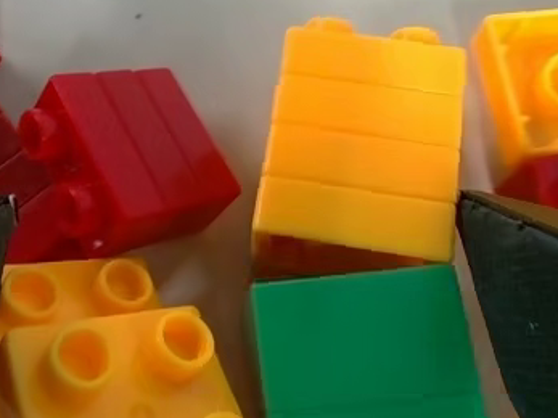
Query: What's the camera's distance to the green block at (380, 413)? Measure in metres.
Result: ~0.092 metres
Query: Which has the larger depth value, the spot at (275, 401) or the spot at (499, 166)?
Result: The spot at (499, 166)
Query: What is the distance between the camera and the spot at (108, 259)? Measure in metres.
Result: ~0.106 metres
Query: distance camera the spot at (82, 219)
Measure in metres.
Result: ~0.102 metres
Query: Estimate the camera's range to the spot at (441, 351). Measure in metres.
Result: ~0.096 metres
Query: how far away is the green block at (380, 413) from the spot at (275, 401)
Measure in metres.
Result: ~0.015 metres
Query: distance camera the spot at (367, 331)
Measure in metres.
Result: ~0.096 metres
